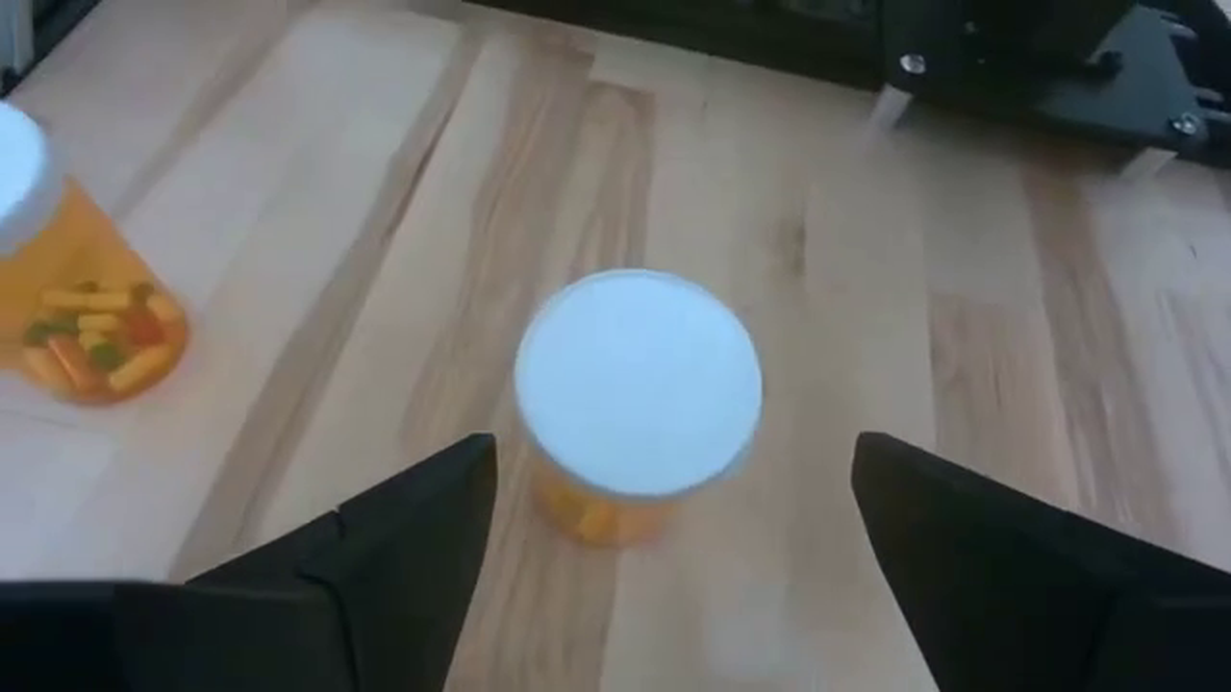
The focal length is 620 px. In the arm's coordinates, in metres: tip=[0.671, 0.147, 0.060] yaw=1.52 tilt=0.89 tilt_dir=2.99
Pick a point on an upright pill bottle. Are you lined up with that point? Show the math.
Upright pill bottle: pixel (639, 400)
Spot straight below the gripper: (678, 454)
Gap right in the image ≈ -0.007 m
Gap up in the image ≈ 0.008 m
Image right, in the arm's axes = (cos(yaw), sin(yaw)) = (cos(1.52), sin(1.52)) = (0.051, 0.999)
Image up, in the arm's axes = (-sin(yaw), cos(yaw)) = (-0.999, 0.051)
Move = gap right · image right + gap up · image up = -0.007 · (0.051, 0.999) + 0.008 · (-0.999, 0.051) = (-0.008, -0.007) m
Target = tip + move = (0.671, 0.147) + (-0.008, -0.007) = (0.663, 0.140) m
Length of the move = √((-0.008)² + (-0.007)²) = 0.011 m
Lined up (within 0.02 m)? 0.011 < 0.02, so yes
